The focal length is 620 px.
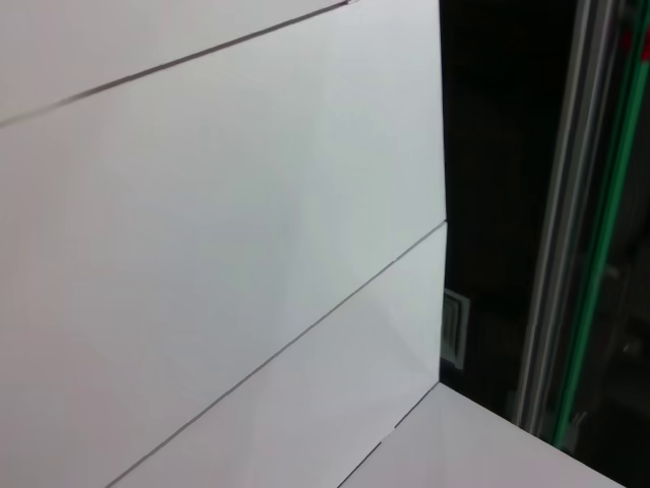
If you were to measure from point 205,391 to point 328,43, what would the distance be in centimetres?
41.1

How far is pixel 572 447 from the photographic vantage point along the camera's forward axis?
2.703m

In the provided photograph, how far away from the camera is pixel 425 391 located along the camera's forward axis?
1123mm

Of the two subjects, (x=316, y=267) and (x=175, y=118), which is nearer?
(x=175, y=118)

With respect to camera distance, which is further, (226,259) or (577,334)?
(577,334)

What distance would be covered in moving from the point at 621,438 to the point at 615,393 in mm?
230

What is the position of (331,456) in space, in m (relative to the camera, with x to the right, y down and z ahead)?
(0.021, 0.322, 0.955)

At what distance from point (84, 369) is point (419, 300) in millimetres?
578

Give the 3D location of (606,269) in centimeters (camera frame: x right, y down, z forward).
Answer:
(100.7, 7.9, 218.1)

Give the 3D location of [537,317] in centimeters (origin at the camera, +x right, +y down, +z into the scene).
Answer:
(80.3, 25.8, 227.7)

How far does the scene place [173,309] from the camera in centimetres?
62.9

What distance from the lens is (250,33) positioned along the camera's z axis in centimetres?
60.0

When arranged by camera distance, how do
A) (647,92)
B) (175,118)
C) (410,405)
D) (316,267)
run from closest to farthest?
(175,118), (316,267), (410,405), (647,92)

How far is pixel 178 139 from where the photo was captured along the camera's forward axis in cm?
57.5

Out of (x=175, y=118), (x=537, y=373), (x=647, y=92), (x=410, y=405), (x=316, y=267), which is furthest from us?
(x=537, y=373)

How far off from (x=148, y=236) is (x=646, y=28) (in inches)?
68.90

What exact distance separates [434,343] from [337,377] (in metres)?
0.269

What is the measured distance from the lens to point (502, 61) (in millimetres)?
2169

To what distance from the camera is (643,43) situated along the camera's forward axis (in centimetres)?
180.8

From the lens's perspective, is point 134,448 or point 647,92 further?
point 647,92

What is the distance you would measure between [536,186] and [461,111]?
417mm

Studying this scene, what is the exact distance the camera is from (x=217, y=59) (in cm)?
58.2

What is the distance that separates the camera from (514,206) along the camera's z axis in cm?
224.4
